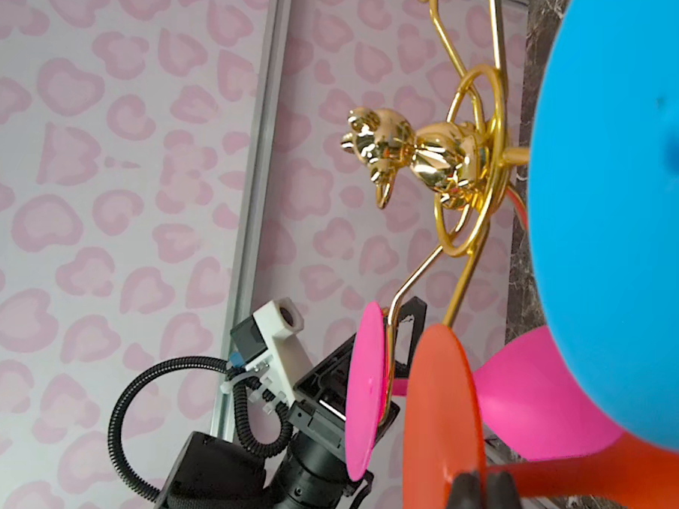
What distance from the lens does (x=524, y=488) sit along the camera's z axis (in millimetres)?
97

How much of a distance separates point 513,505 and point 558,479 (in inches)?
0.93

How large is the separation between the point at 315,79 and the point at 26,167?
1.236 feet

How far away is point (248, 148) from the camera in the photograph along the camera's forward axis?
76.6 cm

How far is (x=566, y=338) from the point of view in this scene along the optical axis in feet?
0.261

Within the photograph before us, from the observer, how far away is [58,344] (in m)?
0.772

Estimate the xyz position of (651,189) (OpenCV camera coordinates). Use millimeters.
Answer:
(44, -8, 63)

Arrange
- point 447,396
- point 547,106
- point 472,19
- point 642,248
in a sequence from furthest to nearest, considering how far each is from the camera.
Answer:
point 472,19, point 447,396, point 547,106, point 642,248

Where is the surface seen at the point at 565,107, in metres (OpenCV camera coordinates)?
(0.041, -0.025, 0.084)

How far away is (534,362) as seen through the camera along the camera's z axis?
24.5 cm

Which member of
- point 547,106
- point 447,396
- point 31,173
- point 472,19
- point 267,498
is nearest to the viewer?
point 547,106

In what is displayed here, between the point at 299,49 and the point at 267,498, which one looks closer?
the point at 267,498

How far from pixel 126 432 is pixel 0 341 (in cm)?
17.9

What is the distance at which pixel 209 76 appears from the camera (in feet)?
2.575

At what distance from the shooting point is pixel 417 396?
144mm

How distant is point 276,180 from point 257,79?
141 millimetres

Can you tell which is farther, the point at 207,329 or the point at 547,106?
the point at 207,329

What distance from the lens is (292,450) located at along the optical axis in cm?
42.9

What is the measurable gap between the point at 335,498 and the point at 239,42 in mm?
610

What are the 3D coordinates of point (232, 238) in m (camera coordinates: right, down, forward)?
(-0.140, -0.025, 0.791)

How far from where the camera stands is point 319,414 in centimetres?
37.3

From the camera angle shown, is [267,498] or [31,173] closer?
[267,498]

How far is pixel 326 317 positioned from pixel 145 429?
0.262 m
